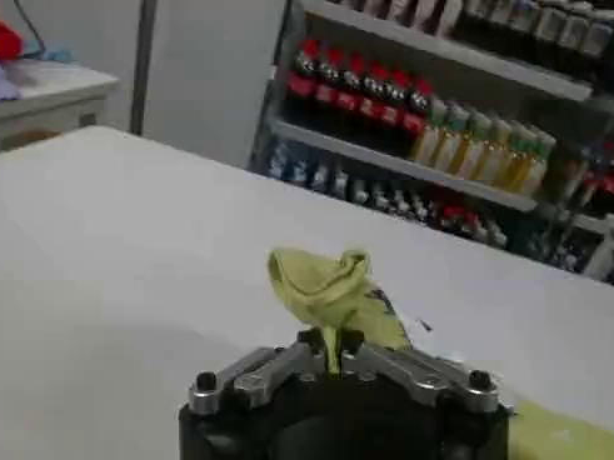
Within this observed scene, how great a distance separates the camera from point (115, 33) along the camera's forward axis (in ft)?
5.725

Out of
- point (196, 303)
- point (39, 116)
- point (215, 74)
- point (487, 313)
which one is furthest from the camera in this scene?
point (215, 74)

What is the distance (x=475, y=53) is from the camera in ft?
3.845

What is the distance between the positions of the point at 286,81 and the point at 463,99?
69.2 centimetres

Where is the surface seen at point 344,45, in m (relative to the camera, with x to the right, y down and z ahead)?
(0.134, -0.656, 1.474)

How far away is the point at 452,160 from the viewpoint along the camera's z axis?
1.306m

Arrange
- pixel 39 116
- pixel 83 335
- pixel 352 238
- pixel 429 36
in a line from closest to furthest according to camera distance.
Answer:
pixel 83 335 < pixel 352 238 < pixel 39 116 < pixel 429 36

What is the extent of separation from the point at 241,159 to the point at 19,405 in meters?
1.741

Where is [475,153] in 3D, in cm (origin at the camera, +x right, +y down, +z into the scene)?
(52.6, -23.9, 128.8)

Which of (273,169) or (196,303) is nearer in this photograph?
(196,303)

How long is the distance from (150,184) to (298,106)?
86.6 cm

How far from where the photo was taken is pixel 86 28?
174.8 cm

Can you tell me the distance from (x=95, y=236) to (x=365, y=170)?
1.242 meters

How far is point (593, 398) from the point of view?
37.8 cm

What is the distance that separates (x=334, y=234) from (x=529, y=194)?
3.473ft

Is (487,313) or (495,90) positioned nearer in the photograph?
(487,313)

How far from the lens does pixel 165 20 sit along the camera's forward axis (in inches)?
67.57

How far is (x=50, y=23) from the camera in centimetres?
175.5

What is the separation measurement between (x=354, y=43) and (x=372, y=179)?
0.484 m

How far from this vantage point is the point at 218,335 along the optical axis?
312 millimetres

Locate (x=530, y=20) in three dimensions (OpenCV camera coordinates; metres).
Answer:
(0.638, -0.596, 1.175)

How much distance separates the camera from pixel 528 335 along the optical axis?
0.444 metres
